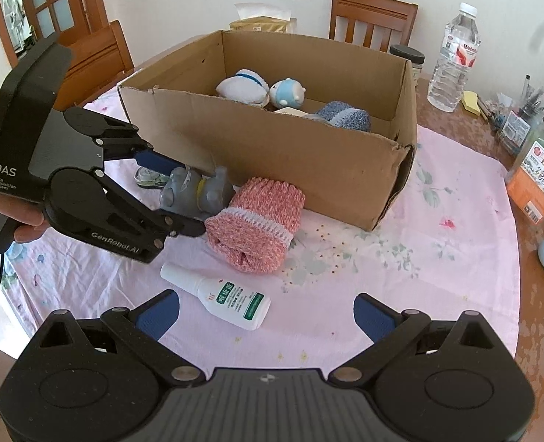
> Point (x=466, y=137) from point (x=122, y=233), distance?
(1) 51.5 inches
(2) 31.6 inches
(3) 19.4 inches
(4) 83.9 inches
3
> Which is farther out, point (x=247, y=396) or point (x=122, y=233)?
(1) point (x=122, y=233)
(2) point (x=247, y=396)
1
> What's the additional depth of point (x=466, y=137) compared with point (x=127, y=327)?
(1) 21.4 inches
(2) 6.3 inches
(3) 11.6 inches
3
> At what distance from the camera does point (x=277, y=114) appear?
(1) 13.2 inches
(2) 7.3 inches
2
> how far away is point (x=39, y=271) from the camera in this shot
(1) 8.6 inches
(2) 2.0 inches
(3) 3.3 inches
(4) 5.3 inches
1
> How far back from the lens is point (x=423, y=139)?
(1) 8.3 inches
(2) 22.1 inches
(3) 5.0 inches
(4) 13.5 inches
4
> how far between point (x=127, y=327) and point (x=423, y=139)
(1) 16.1 inches
(2) 9.1 inches
1
